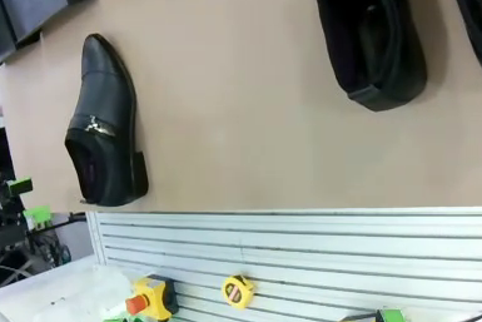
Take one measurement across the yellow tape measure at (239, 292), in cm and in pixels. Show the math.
True size ≈ 5.9 cm
Edge pixels: (226, 279), (249, 302)
Size in the image = √((249 − 226)² + (302 − 279)²) = 33 px
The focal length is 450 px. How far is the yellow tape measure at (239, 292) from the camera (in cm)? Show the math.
Depth = focal length × true size ÷ size in the image = 450 × 5.9 ÷ 33 = 80.5 cm
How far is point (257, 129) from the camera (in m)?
0.542
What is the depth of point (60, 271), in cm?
224.4
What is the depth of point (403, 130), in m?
0.427
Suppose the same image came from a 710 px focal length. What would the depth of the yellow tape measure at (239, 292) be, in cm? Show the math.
Depth = focal length × true size ÷ size in the image = 710 × 5.9 ÷ 33 = 126.9 cm
